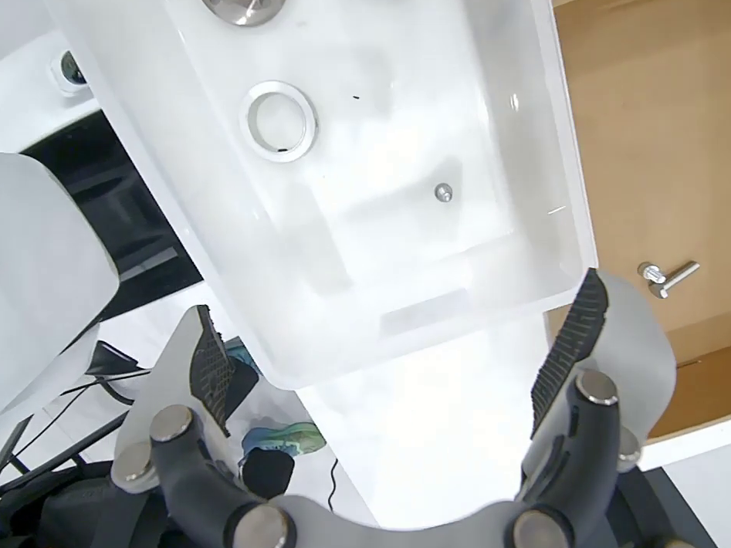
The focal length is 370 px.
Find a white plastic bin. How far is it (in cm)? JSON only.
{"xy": [336, 260], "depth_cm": 29.4}
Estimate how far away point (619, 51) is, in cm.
23.1
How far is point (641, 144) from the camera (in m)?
0.26
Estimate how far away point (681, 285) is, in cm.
30.1
